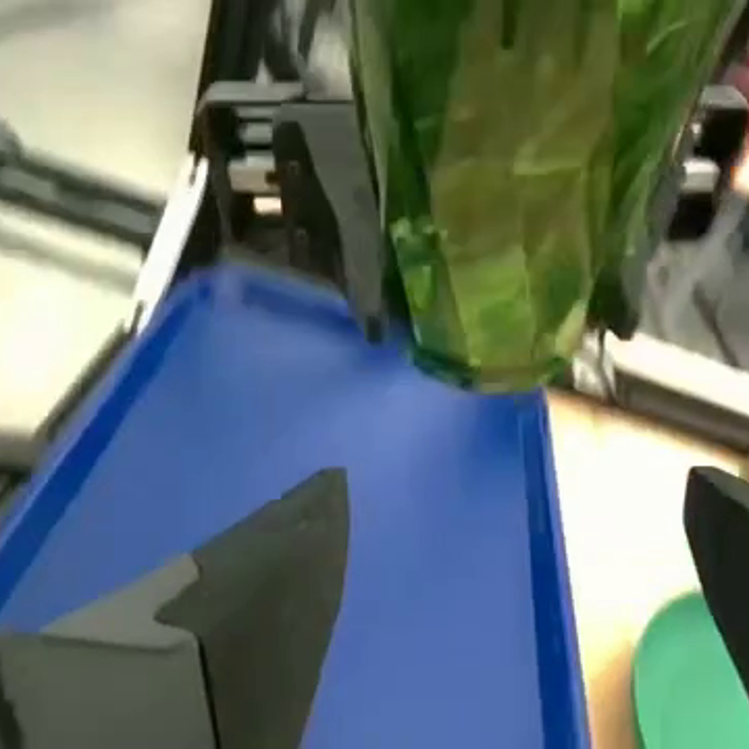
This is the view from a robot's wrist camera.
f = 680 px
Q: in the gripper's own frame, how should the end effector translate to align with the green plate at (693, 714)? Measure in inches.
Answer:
right 6 inches / down 12 inches
